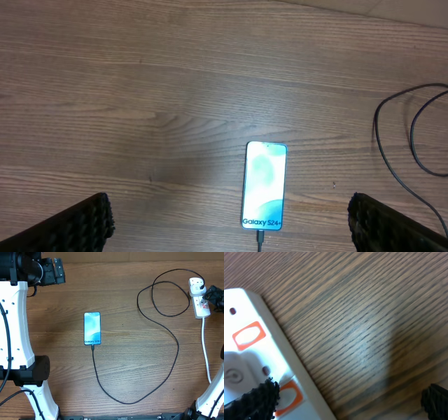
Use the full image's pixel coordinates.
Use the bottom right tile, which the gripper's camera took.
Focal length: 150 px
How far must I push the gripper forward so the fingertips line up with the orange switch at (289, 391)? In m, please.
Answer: 0.008 m
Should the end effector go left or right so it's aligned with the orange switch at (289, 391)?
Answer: Left
